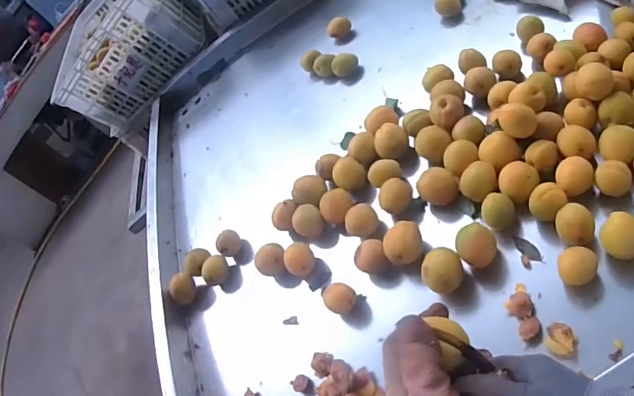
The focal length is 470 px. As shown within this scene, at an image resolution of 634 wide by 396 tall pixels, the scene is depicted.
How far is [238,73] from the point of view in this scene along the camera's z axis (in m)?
1.010

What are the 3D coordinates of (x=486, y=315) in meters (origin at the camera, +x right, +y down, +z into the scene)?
(0.173, 0.120, 0.448)

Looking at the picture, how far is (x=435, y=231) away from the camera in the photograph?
0.540 meters

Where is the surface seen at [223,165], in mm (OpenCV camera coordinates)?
(-169, -61, 835)

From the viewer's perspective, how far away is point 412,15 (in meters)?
0.806

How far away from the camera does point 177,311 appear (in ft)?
2.218

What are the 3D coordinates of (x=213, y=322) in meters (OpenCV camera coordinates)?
(-0.159, 0.172, 0.668)

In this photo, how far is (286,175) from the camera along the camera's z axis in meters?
0.720

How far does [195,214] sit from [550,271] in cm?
58.8

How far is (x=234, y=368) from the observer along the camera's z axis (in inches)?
23.23

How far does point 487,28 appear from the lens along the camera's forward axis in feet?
2.227

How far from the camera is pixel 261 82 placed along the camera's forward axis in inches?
36.47

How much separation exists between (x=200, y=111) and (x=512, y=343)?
0.821 metres

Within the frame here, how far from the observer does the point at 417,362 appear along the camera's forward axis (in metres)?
0.268
